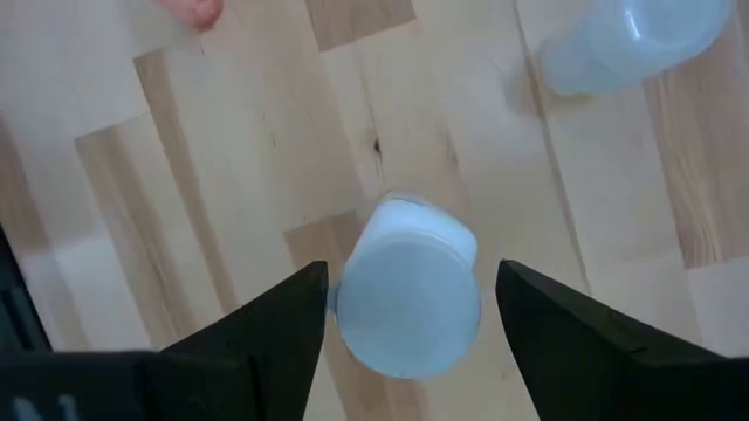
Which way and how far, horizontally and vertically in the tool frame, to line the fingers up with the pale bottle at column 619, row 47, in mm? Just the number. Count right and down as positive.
(63, -63)
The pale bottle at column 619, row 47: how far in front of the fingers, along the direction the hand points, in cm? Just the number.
3.0
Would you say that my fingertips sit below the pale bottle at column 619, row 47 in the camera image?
yes
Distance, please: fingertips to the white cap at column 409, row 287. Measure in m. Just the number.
0.011
